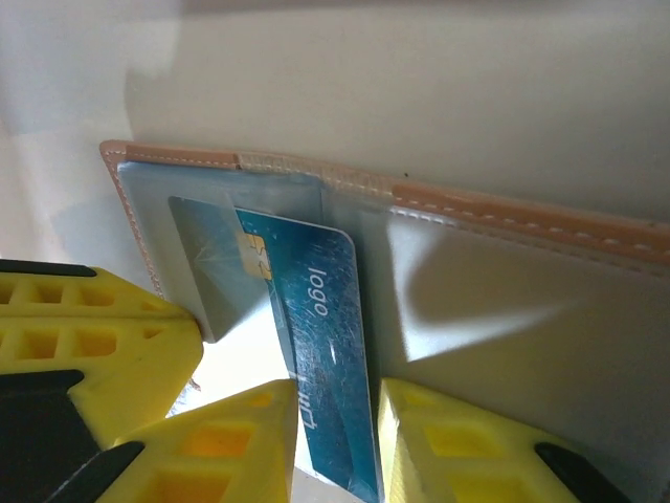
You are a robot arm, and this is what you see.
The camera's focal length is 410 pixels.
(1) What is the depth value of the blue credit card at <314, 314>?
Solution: Approx. 9 cm
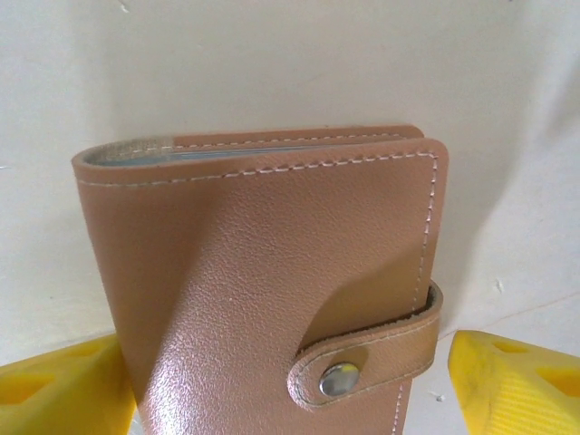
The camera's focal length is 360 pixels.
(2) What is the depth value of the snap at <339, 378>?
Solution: Approx. 8 cm
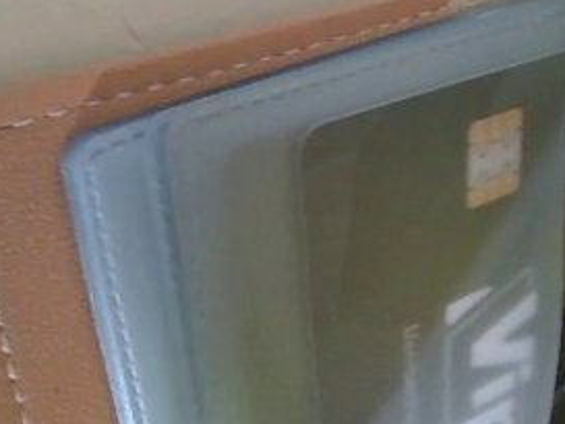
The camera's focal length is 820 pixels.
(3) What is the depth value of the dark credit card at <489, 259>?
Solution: Approx. 10 cm
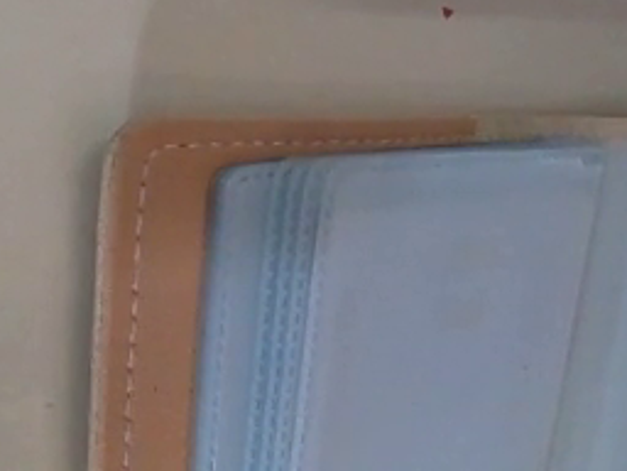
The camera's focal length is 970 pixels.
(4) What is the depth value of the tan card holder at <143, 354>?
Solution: Approx. 10 cm
